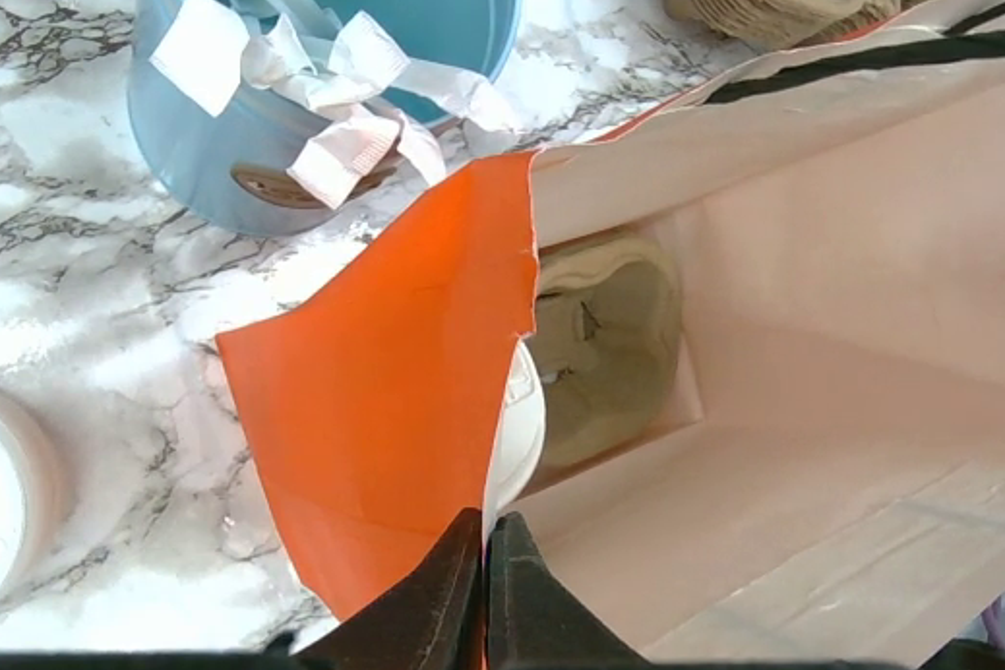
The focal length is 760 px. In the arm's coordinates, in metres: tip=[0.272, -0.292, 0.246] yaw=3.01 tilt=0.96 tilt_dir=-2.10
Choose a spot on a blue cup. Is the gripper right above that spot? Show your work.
Blue cup: at (450, 12)
Where the gripper would land: (267, 467)
Gap right in the image ~ 0.041 m
Gap up in the image ~ 0.163 m
Image right, in the arm's axes = (cos(yaw), sin(yaw)) = (cos(3.01), sin(3.01)) = (-0.991, 0.131)
Image up, in the arm's axes = (-sin(yaw), cos(yaw)) = (-0.131, -0.991)
Move = gap right * image right + gap up * image up = 0.041 * (-0.991, 0.131) + 0.163 * (-0.131, -0.991) = (-0.062, -0.156) m
Target = tip + move = (0.272, -0.292) + (-0.062, -0.156) = (0.210, -0.448) m
Distance to move = sqrt((-0.062)**2 + (-0.156)**2) = 0.168 m
Lined up (within 0.02 m)? 0.168 >= 0.02, so no
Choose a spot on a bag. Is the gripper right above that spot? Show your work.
Bag: at (889, 212)
Where the gripper would land: (267, 467)
Gap right in the image ~ 0.174 m
Gap up in the image ~ 0.094 m
Image right, in the arm's axes = (cos(yaw), sin(yaw)) = (cos(3.01), sin(3.01)) = (-0.991, 0.131)
Image up, in the arm's axes = (-sin(yaw), cos(yaw)) = (-0.131, -0.991)
Move = gap right * image right + gap up * image up = 0.174 * (-0.991, 0.131) + 0.094 * (-0.131, -0.991) = (-0.185, -0.070) m
Target = tip + move = (0.272, -0.292) + (-0.185, -0.070) = (0.087, -0.362) m
Distance to move = sqrt((-0.185)**2 + (-0.070)**2) = 0.198 m
Lined up (within 0.02 m)? 0.198 >= 0.02, so no
